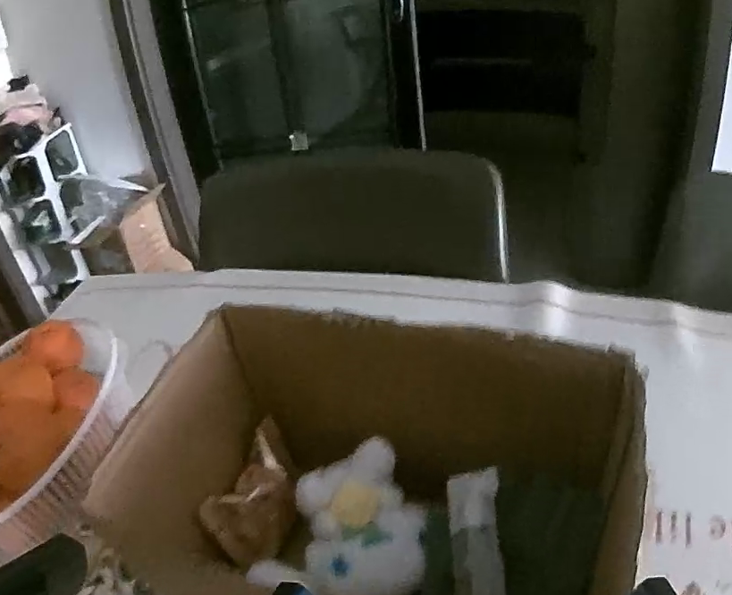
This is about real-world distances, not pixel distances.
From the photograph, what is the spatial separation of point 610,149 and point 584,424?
53.81 inches

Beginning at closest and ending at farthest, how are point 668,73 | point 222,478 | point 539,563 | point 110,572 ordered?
point 539,563, point 222,478, point 110,572, point 668,73

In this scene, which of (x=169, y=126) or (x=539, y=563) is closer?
(x=539, y=563)

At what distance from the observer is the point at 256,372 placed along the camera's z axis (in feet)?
1.097

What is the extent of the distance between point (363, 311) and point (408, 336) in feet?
0.904

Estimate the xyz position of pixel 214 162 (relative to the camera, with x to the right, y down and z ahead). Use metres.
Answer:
(-0.495, -0.455, 1.722)

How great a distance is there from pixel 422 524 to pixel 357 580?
0.049 m

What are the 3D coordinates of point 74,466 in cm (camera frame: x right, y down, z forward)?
(-23.1, 11.2, 37.1)

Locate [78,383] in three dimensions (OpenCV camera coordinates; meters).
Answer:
(-0.272, 0.061, 0.464)

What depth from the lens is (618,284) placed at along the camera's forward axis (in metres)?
1.641

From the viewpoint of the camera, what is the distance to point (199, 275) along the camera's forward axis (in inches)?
26.61

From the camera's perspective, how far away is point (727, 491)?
0.310m

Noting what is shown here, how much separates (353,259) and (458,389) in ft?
1.142

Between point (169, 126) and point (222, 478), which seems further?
point (169, 126)

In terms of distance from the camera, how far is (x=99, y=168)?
1.736 m

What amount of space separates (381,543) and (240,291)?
40.5cm

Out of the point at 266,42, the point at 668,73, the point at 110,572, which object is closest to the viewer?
the point at 110,572

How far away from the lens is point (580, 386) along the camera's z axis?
24.7cm

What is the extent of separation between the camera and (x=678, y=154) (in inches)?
49.21

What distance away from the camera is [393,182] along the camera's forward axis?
0.571m

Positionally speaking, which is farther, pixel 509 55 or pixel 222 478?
pixel 509 55

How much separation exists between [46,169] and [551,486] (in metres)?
1.809

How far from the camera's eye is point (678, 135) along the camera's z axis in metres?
1.291
